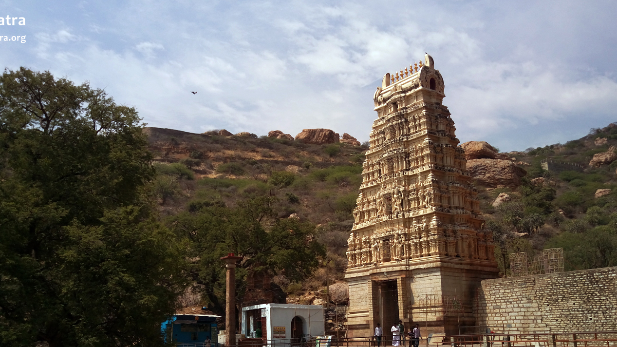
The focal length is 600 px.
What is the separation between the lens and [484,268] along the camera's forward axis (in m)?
28.4

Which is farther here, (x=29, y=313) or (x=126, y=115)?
(x=126, y=115)

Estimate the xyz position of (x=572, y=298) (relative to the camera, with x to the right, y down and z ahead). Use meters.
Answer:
(9.91, 4.71, 22.76)

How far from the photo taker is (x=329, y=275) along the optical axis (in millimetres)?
46154

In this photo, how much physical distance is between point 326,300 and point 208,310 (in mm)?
8244

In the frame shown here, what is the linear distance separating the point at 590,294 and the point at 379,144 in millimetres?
13332

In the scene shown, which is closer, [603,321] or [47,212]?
[47,212]

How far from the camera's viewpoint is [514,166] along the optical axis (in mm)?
66239

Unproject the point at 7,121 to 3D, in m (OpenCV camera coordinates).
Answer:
(-8.94, -1.54, 17.70)

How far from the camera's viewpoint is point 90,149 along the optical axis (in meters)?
18.4

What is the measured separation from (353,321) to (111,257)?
54.6 ft

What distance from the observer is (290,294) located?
4352 cm

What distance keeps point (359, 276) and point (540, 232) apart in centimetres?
3021

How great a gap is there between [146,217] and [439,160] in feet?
50.9

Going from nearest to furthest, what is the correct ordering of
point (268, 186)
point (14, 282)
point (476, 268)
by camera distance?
point (14, 282) → point (476, 268) → point (268, 186)

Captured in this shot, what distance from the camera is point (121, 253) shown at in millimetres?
15474

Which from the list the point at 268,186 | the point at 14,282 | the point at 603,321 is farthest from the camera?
the point at 268,186

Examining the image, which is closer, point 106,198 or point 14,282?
point 14,282

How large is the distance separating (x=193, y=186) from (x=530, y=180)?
41537mm

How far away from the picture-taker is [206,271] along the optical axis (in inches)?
1381

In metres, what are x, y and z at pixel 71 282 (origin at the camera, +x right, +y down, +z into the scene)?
(-5.82, 2.68, 14.60)

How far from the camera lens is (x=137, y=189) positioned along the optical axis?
20016 mm

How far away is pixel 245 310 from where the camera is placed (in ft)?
97.0
